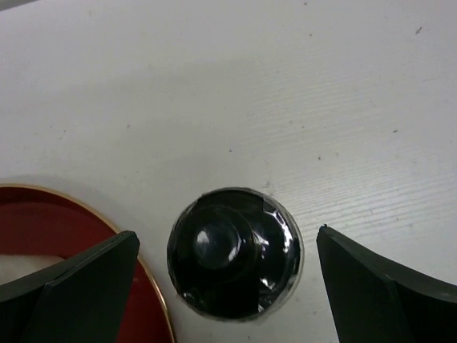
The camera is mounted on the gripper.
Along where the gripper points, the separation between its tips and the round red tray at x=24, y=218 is 8 centimeters.
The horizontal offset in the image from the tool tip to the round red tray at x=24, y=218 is 18 centimeters to the left.
